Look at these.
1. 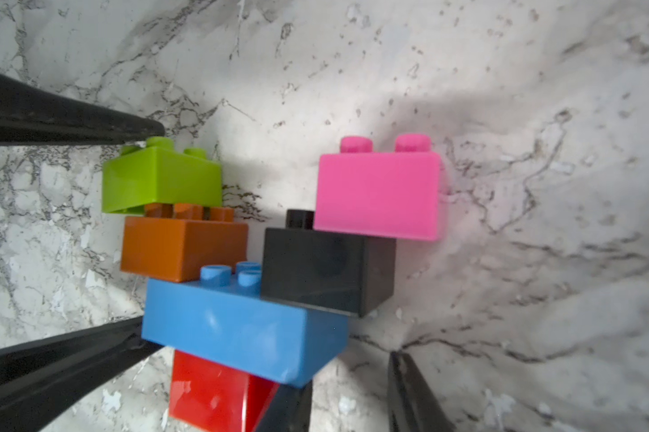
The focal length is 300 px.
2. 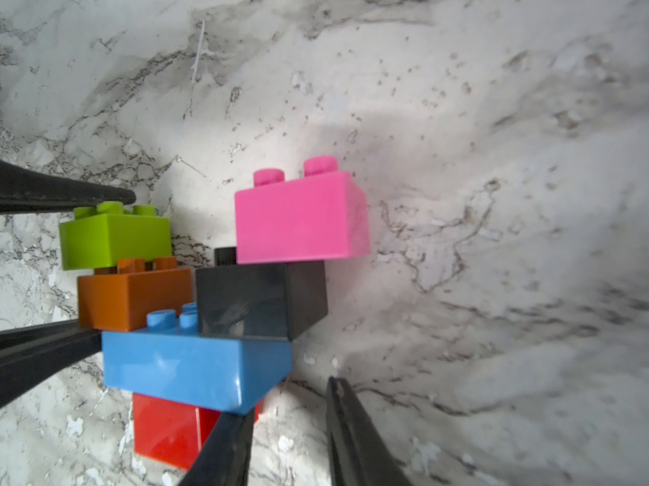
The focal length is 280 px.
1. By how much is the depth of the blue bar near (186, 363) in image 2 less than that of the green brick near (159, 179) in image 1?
24 mm
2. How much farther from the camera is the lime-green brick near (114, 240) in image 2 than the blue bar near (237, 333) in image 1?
20 mm
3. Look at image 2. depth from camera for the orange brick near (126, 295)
approximately 98 mm
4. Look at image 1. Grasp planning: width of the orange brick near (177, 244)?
approximately 26 mm
